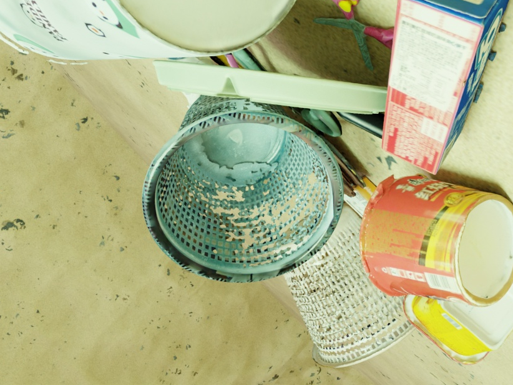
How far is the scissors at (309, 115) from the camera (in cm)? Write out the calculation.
Edge pixels: (232, 52), (341, 134)
Actual size across the line of sight: about 16.7 cm
Apparent size = sqrt((341 - 232)^2 + (134 - 52)^2) = 136 px
Focal length: about 570 px
Depth = focal length * actual size / apparent size = 570 * 16.7 / 136 = 70.0 cm
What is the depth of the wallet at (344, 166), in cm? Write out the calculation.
Edge pixels: (313, 130), (351, 196)
Actual size across the line of sight: about 10.7 cm
Apparent size = sqrt((351 - 313)^2 + (196 - 130)^2) = 76 px
Depth = focal length * actual size / apparent size = 570 * 10.7 / 76 = 80.2 cm
